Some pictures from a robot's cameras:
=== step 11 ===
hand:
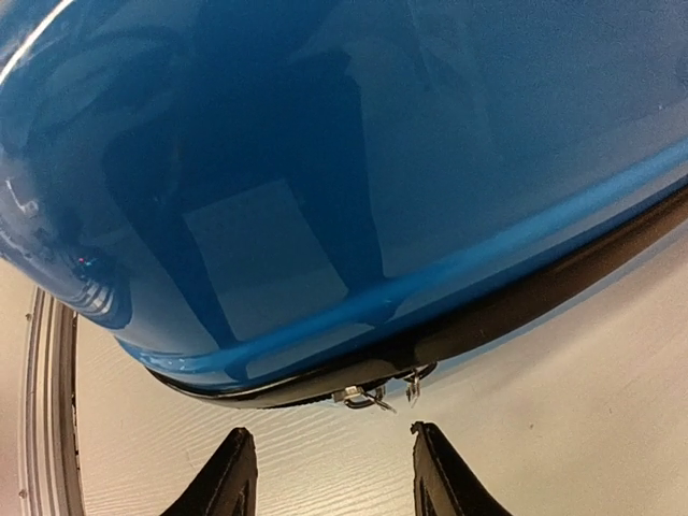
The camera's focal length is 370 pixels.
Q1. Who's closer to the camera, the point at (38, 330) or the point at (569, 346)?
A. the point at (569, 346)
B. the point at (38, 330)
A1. A

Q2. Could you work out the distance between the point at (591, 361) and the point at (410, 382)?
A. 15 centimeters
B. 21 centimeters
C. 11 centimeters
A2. C

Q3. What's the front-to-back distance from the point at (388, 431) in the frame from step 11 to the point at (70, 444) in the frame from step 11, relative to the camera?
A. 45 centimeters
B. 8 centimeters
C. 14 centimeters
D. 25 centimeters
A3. B

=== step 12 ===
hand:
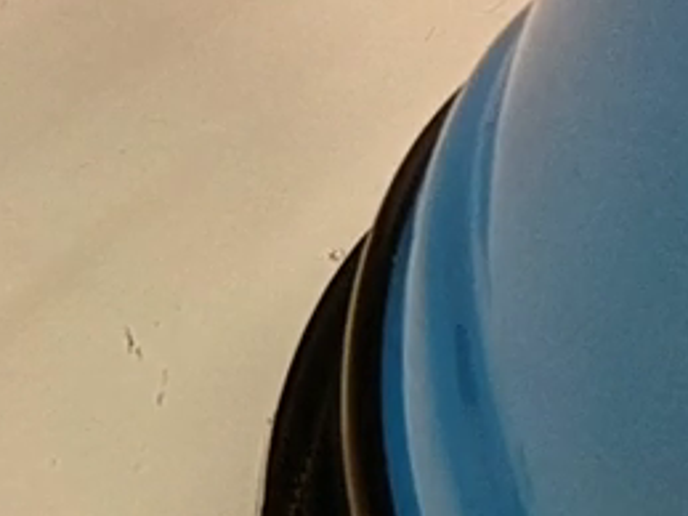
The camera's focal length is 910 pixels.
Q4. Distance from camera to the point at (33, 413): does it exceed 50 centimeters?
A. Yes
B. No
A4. B

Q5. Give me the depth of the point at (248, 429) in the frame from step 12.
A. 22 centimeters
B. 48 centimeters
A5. A

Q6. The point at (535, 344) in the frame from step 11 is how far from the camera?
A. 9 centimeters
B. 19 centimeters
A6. B

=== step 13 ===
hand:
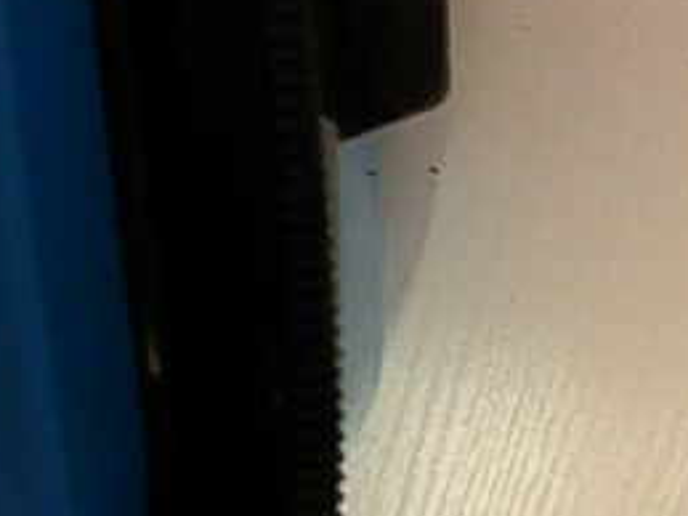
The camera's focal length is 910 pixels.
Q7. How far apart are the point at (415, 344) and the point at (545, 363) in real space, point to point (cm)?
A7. 3 centimeters

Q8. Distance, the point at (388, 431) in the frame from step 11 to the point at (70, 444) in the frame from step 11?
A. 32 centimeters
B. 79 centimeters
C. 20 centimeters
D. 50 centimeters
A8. A

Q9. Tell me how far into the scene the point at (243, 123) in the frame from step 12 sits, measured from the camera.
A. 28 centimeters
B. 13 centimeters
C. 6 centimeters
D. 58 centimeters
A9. A

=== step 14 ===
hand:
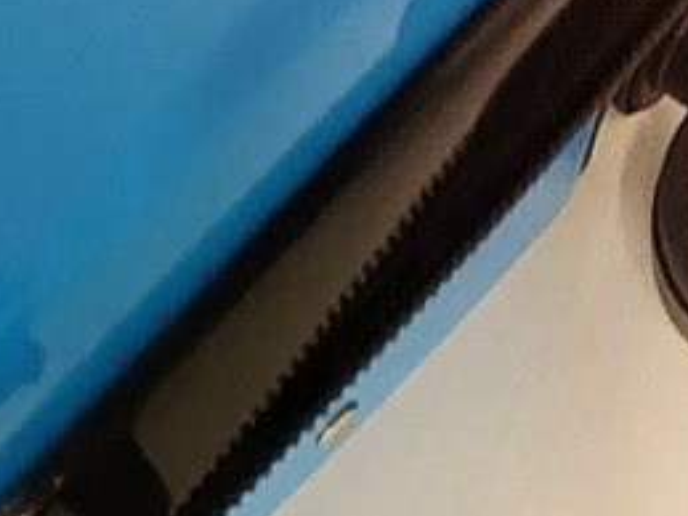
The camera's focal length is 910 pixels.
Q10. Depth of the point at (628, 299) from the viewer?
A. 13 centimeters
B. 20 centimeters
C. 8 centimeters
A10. B

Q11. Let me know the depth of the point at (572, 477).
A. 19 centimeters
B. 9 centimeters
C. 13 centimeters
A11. A

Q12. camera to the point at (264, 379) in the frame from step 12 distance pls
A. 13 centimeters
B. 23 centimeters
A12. B

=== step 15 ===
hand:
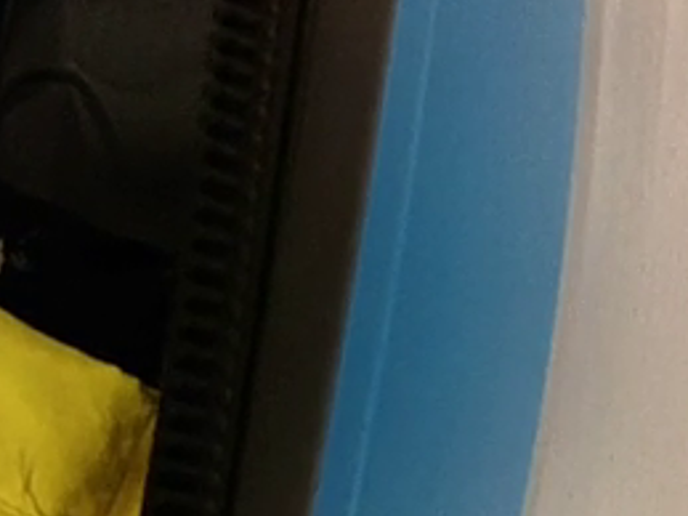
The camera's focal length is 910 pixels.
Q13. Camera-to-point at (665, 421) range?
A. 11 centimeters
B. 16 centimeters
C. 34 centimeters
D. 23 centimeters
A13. B

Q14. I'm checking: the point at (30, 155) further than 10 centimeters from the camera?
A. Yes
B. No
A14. A

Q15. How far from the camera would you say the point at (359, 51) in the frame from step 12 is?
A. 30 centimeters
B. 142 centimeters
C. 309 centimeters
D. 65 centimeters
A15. A

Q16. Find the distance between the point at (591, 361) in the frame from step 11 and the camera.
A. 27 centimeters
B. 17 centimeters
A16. B

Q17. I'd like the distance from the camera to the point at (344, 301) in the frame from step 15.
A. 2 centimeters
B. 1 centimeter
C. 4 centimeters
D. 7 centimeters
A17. D

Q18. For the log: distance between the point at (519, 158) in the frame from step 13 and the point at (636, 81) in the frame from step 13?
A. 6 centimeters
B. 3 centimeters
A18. B

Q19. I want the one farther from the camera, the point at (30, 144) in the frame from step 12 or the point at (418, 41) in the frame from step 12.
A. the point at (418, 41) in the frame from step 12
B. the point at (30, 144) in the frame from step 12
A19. A

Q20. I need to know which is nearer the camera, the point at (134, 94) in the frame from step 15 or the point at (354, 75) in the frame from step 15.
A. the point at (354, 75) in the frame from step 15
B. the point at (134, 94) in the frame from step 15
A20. A

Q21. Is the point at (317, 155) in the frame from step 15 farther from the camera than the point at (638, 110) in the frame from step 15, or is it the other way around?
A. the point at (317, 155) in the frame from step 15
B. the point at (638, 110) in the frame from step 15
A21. B

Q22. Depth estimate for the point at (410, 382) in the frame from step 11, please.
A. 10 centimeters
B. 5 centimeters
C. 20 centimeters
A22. C

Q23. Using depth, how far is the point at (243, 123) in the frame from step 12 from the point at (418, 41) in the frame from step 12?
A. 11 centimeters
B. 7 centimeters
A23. B

